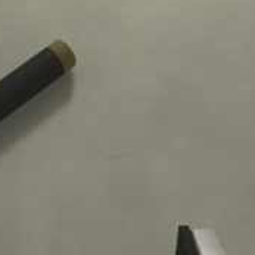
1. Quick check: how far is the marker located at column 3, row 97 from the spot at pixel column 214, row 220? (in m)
Roughly 0.117 m
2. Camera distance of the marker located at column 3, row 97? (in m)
Roughly 0.247 m
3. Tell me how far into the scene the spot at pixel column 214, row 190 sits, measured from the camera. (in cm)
Roughly 24.1 cm
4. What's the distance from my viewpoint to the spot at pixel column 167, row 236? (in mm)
Roughly 229 mm
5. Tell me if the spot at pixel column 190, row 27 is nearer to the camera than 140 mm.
No
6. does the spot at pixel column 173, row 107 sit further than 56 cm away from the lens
No
